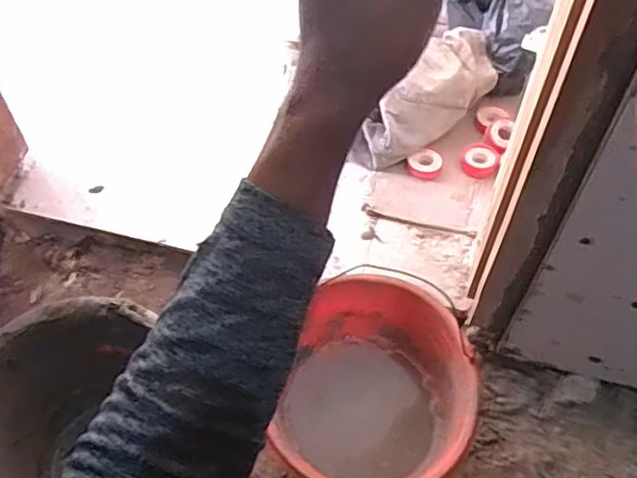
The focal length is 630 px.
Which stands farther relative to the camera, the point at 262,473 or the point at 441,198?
the point at 441,198

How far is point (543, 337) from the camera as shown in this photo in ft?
2.50

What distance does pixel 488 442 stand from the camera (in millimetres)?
797

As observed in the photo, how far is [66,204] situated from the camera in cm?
100.4

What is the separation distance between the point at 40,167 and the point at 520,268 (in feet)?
2.48

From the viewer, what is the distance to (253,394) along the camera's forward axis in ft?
1.04

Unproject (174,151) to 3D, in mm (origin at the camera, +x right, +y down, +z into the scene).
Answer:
(-281, -172, 1237)

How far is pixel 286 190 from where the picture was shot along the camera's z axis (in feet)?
0.99

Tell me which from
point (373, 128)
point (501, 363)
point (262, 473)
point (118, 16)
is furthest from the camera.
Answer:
point (118, 16)

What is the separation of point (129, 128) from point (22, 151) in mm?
224

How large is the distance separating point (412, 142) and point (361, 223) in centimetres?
15.8

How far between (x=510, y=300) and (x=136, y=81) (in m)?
0.79

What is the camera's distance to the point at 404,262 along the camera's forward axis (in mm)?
911

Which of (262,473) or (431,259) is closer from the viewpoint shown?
(262,473)

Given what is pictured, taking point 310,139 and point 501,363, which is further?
point 501,363

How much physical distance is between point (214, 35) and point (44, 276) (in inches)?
23.99

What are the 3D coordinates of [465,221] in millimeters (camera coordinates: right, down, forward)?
(217, -26, 938)

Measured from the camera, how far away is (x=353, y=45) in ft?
0.91

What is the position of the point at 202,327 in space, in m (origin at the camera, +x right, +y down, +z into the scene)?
(-0.057, 0.043, 0.310)

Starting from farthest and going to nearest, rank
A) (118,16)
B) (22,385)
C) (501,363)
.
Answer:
(118,16)
(501,363)
(22,385)

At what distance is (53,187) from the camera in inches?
39.64

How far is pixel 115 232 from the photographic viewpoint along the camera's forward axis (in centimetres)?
100.4

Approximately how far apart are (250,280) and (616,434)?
0.68 metres
